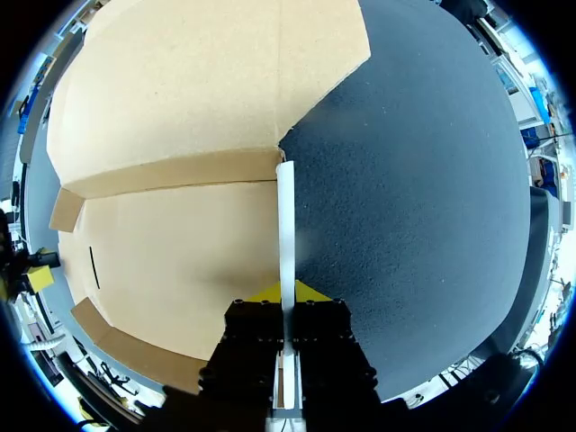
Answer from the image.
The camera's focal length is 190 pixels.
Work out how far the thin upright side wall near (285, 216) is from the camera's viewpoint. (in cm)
6.8cm
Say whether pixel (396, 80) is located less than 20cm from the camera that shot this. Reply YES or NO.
YES
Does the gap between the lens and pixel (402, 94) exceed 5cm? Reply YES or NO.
YES
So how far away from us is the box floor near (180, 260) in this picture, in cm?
10.3cm
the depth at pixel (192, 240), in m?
0.102m
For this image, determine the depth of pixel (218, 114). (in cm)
9.6cm
